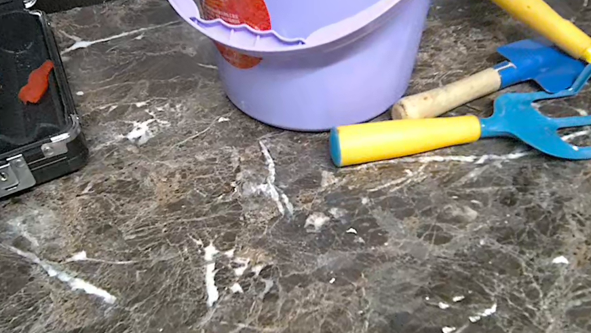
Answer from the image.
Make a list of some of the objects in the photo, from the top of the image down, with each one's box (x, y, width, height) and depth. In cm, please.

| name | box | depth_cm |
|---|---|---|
| blue toy shovel | [391, 39, 195, 81] | 36.5 |
| small red object | [18, 60, 36, 44] | 36.8 |

